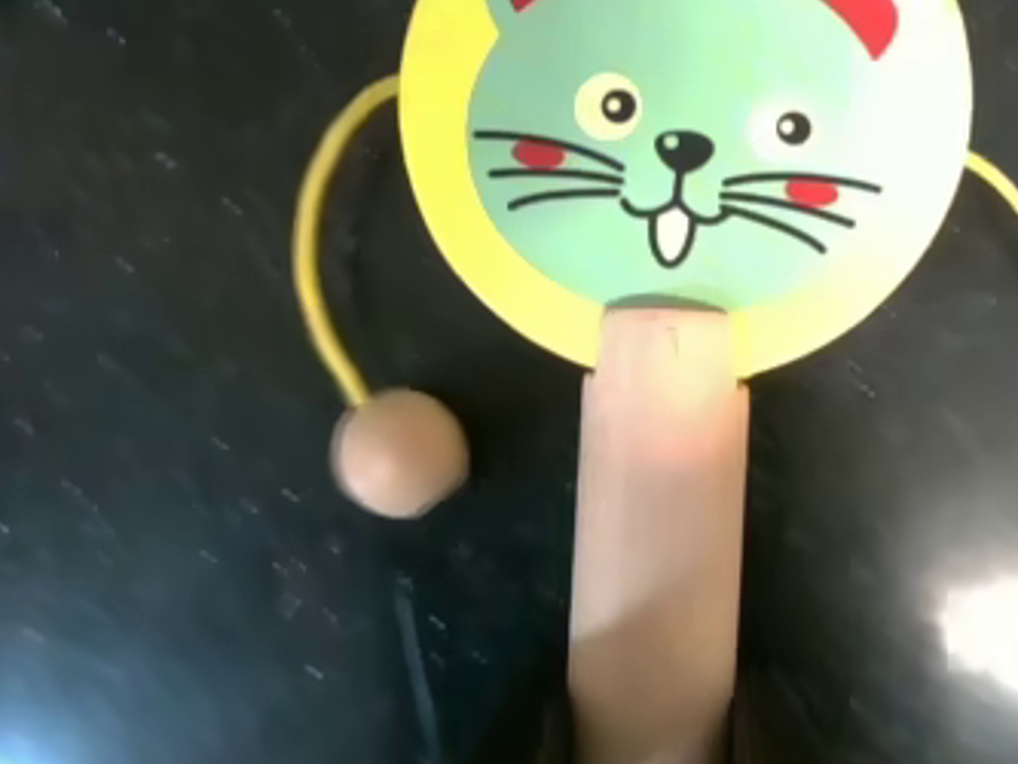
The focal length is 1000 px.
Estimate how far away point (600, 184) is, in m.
0.09
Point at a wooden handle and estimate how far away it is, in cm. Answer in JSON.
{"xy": [655, 579], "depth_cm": 8.5}
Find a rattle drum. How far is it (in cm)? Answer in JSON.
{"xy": [686, 123], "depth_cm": 8.5}
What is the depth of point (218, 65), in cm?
10.0
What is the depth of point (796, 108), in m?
0.09
